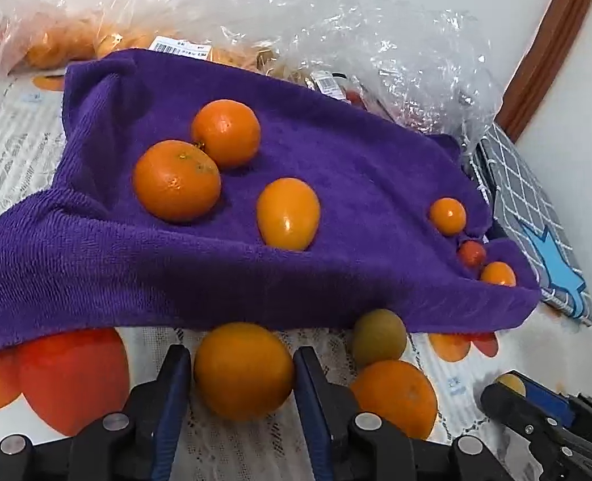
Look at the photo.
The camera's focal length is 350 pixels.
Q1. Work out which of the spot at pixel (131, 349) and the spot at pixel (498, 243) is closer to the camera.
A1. spot at pixel (131, 349)

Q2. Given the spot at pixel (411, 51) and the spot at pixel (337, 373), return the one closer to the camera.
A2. spot at pixel (337, 373)

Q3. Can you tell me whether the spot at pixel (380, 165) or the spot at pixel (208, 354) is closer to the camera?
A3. spot at pixel (208, 354)

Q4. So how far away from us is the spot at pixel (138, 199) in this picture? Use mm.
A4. 147

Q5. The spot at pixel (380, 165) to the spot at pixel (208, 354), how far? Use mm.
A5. 263

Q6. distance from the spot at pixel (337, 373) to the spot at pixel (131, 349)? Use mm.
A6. 89

